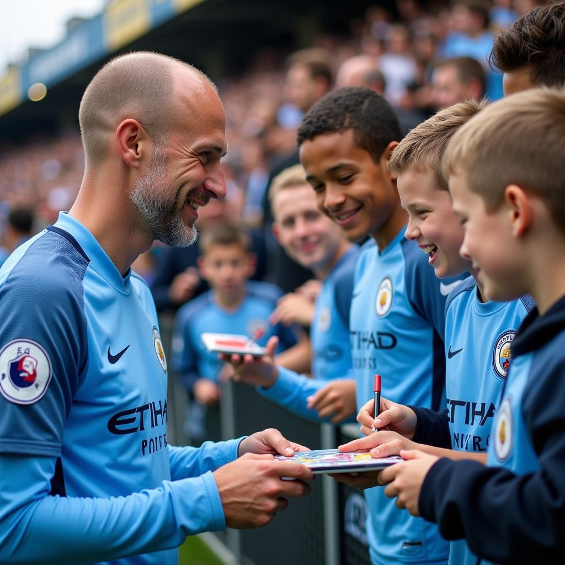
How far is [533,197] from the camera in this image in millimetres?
1462

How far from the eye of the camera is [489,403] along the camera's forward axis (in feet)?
6.49

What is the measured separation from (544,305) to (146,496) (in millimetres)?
1111

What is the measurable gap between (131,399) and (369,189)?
129 cm

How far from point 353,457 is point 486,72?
5.54 m

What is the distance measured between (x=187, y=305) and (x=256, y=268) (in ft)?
3.32

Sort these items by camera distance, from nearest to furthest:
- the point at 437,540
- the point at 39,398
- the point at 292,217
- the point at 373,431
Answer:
the point at 39,398 < the point at 373,431 < the point at 437,540 < the point at 292,217

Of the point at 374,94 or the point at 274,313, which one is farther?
the point at 274,313

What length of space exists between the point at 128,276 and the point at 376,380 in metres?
0.87

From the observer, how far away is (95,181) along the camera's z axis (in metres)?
2.21

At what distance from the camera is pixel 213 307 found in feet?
18.8

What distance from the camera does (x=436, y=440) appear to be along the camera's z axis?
2.20 m

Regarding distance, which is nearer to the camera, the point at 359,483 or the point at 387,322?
the point at 359,483

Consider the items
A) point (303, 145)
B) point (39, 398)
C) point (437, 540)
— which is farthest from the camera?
point (303, 145)

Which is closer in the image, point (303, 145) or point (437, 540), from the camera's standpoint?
point (437, 540)

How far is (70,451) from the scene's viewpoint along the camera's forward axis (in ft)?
6.26

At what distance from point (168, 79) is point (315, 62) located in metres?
3.99

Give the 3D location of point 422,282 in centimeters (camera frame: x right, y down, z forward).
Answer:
(50, 0, 250)

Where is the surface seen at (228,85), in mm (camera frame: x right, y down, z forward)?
(-1615, -5845, 20797)

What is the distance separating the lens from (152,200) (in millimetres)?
2186

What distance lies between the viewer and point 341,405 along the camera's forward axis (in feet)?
9.95

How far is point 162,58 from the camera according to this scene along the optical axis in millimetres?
2299

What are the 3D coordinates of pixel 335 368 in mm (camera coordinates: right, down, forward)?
(278, 455, 3688)
